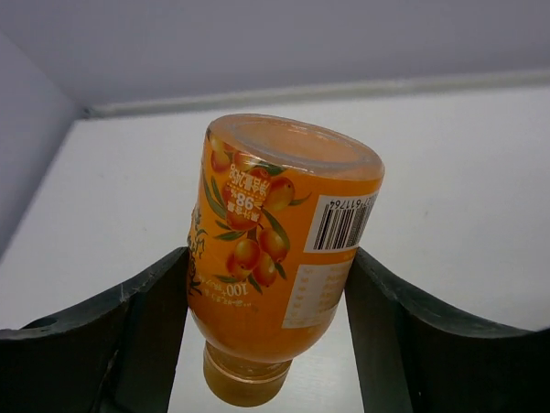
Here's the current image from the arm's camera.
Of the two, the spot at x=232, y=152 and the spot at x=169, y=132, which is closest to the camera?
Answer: spot at x=232, y=152
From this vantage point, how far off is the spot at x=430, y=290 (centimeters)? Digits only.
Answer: 38.6
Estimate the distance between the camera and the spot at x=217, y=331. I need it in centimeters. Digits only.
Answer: 12.6
